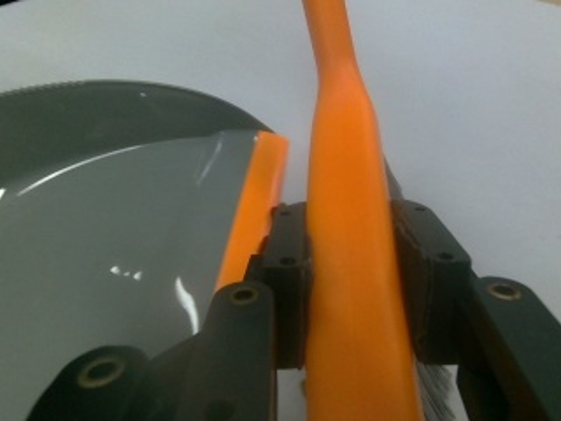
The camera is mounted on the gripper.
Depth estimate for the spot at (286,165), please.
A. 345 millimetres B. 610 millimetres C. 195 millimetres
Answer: C
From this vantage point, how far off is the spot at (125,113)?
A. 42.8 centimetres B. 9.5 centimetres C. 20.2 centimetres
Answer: C
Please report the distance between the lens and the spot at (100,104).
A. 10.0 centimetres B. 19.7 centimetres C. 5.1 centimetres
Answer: B
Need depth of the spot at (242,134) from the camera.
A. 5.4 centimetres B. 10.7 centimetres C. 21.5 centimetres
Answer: C
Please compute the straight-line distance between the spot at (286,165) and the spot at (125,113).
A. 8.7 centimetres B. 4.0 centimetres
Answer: A
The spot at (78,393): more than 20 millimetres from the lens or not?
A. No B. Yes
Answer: B
